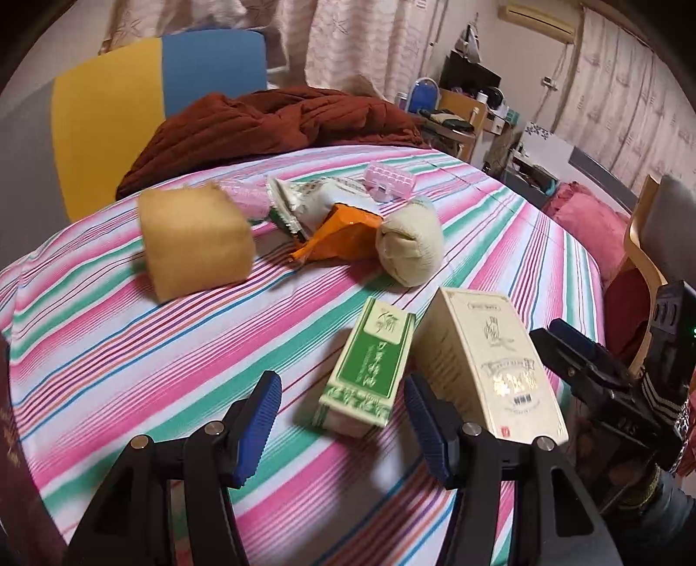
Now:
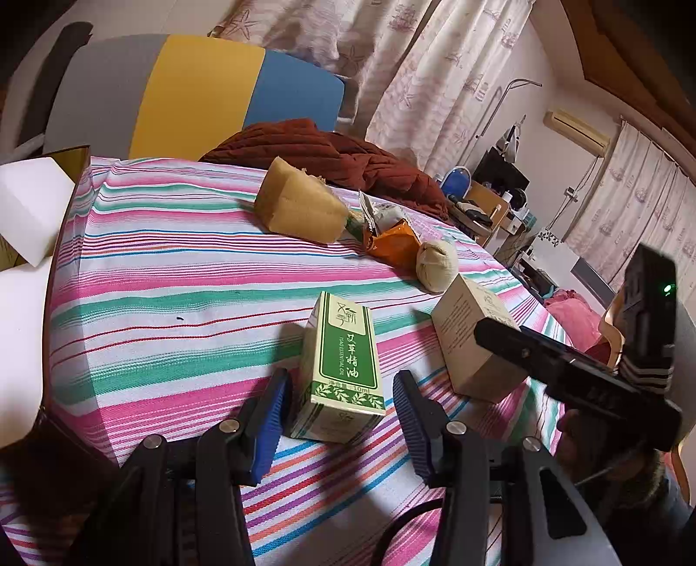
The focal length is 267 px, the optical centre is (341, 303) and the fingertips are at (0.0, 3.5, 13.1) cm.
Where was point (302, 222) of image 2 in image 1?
[193, 271]
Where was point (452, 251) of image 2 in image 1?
[426, 224]
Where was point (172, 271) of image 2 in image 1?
[77, 435]
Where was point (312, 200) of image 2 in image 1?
[188, 239]
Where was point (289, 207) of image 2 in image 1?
[166, 262]
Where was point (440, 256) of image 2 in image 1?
[407, 243]
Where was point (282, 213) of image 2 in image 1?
[163, 273]
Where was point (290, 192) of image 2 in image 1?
[153, 246]
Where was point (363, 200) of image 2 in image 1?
[276, 193]
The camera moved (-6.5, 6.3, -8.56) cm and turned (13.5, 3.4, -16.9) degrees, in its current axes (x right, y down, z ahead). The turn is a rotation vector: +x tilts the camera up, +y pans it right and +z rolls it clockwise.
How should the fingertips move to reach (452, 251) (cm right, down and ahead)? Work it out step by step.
Same point in image 1: (426, 224)
Lens distortion: small
Corrected for the turn = (426, 224) rotated by (-13.5, -3.4, 16.9) degrees = (416, 313)
Disparity in y = 313 − 251 = 62 px
Pixels from centre = 313 − 303 = 10 px
Depth = (focal length × move down − pixels from centre × move ahead) / disparity = (267 × 6.3 − 10 × (-8.56)) / 62 = (1682.1 − (-85.6)) / 62 = 1767.7 / 62 = 28.5 cm
Right of the camera ≈ 12.7 cm
Down from the camera ≈ -5.9 cm
Offset = (right, down, depth) − fingertips = (12.7, -5.9, 28.5) − (0.0, 3.5, 13.1) = (12.7, -9.4, 15.4) cm
Would the fingertips close on that exact spot? no
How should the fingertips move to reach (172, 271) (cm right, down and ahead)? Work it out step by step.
Same point in image 1: (77, 435)
Lens distortion: too large to triangulate
Depth by eye ≈ 14.7 cm
Right of the camera ≈ -10.9 cm
Down from the camera ≈ -2.0 cm
Offset = (right, down, depth) − fingertips = (-10.9, -2.0, 14.7) − (0.0, 3.5, 13.1) = (-10.9, -5.5, 1.6) cm
Would the fingertips close on that exact spot? no
